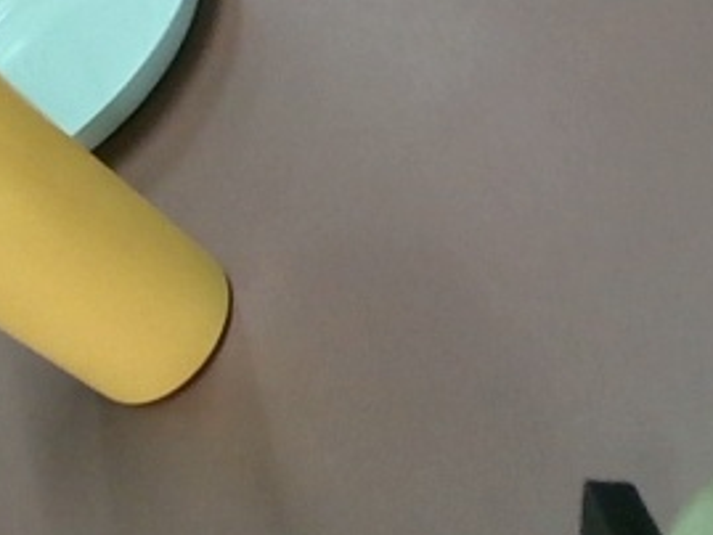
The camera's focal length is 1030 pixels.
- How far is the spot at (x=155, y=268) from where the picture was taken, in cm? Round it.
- 34 centimetres
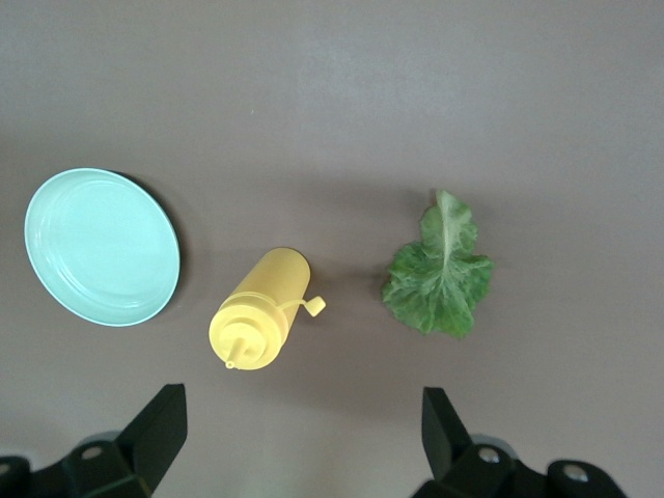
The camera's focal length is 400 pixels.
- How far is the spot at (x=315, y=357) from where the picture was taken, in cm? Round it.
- 52 centimetres
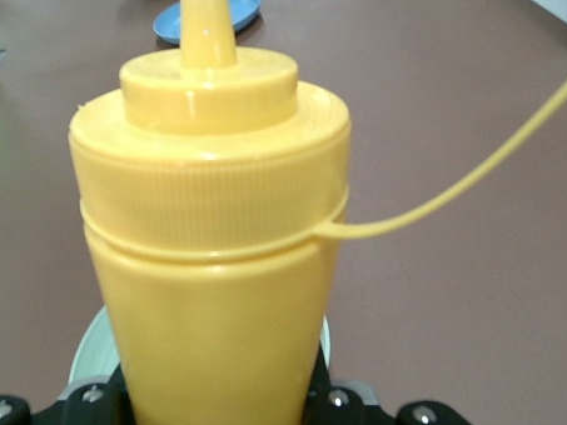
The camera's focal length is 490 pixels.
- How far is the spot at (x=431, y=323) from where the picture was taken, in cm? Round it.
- 37 centimetres
